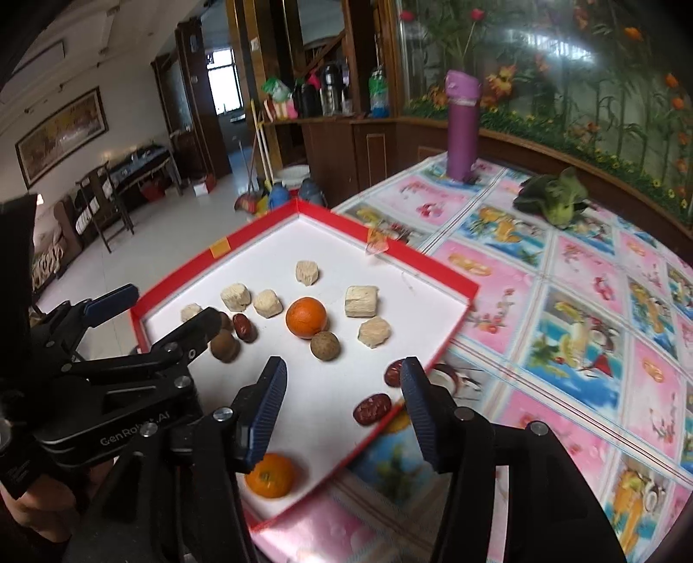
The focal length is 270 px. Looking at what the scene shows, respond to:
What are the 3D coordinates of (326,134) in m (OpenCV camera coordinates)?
(-0.097, -0.906, 1.328)

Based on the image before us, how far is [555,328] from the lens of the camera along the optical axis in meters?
0.197

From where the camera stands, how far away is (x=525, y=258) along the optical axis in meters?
0.271

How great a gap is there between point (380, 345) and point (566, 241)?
0.337 meters

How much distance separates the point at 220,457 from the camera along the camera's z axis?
0.184 ft

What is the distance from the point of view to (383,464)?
14.6 centimetres

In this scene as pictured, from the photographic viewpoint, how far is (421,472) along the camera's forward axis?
138mm

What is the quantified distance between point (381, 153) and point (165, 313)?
1.389m

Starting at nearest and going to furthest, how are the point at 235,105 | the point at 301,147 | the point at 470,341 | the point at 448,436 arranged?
the point at 448,436, the point at 470,341, the point at 301,147, the point at 235,105

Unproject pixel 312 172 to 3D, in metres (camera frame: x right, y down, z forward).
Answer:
(-0.203, -0.789, 1.619)

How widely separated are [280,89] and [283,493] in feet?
6.424

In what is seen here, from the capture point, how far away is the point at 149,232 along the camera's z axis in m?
2.188

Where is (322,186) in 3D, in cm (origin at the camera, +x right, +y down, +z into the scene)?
(-13.7, -69.4, 164.2)

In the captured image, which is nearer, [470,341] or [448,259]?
[470,341]

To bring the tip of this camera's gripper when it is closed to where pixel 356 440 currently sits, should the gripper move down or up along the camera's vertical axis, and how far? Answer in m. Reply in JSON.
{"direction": "down", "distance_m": 0.060}

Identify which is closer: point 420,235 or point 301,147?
point 420,235

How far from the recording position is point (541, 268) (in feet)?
0.840

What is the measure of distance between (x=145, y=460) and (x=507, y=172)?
67.6 cm

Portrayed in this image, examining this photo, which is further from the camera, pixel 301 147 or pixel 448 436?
pixel 301 147

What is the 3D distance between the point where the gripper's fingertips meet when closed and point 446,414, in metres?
0.062

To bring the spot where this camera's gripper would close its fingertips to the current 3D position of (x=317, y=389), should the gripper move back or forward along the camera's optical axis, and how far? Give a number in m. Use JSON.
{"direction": "forward", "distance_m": 0.054}

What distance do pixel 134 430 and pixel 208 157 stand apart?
3.671 meters

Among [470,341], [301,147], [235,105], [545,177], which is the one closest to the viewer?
[470,341]

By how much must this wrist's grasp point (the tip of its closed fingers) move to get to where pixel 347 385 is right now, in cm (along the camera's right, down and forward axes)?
(0.2, 3.0, 5.6)

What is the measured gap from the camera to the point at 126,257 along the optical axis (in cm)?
190.3

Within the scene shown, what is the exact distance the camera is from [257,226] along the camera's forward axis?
31.0 centimetres

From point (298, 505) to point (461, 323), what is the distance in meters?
0.194
